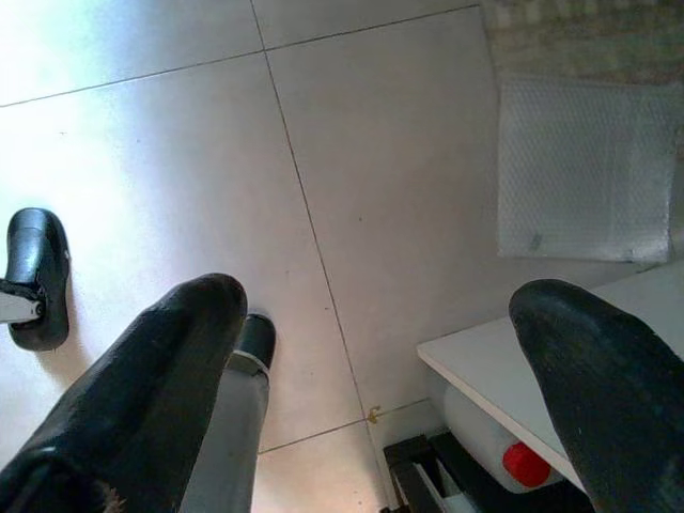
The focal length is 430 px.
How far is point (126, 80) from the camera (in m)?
0.578
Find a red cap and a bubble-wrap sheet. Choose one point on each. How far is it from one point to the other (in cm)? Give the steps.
Red cap: pixel (528, 469), depth ≈ 43.2 cm
Bubble-wrap sheet: pixel (588, 159), depth ≈ 66.5 cm
Offset in the image plane ≈ 41.2 cm
Depth offset = 66.5 − 43.2 = 23.3 cm
Distance = √(offset in the image plane² + depth offset²) = √(41.2² + 23.3²) = 47.3 cm
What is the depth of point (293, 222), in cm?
62.1
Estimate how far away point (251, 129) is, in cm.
60.0
